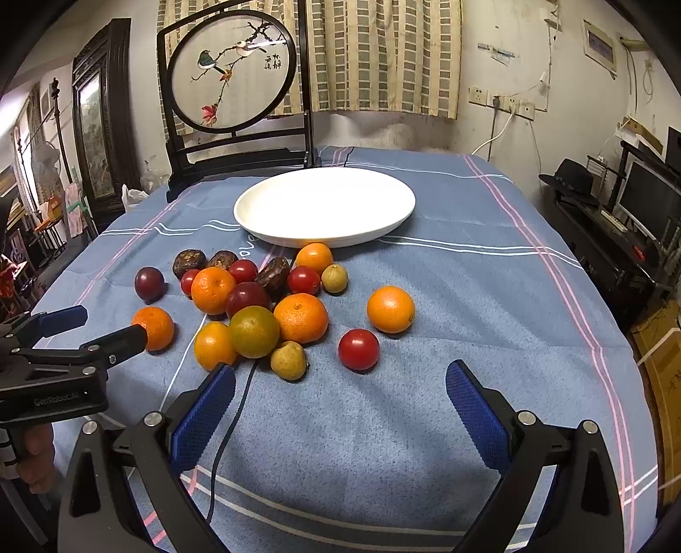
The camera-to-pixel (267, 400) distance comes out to 169 mm.
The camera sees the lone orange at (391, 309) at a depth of 196 mm.
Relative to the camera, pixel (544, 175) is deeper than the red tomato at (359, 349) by 694 mm.
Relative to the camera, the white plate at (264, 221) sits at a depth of 353 mm.
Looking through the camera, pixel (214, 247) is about 323 mm away.
